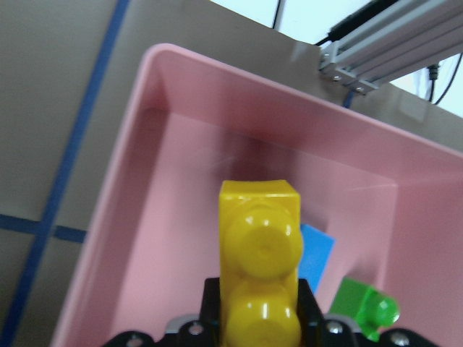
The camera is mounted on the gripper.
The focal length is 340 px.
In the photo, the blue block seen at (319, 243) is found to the right of the gripper.
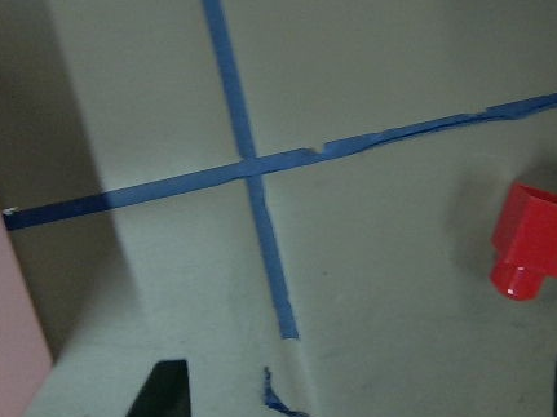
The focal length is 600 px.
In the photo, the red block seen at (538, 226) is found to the right of the gripper.
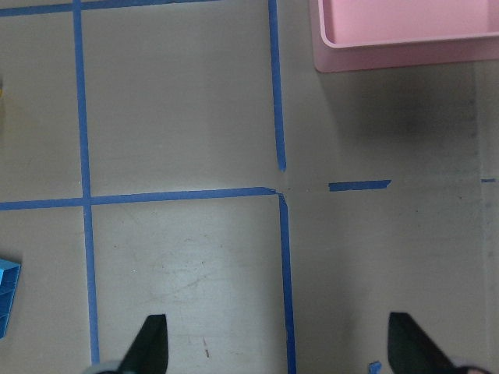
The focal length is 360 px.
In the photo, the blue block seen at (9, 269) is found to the left of the gripper.
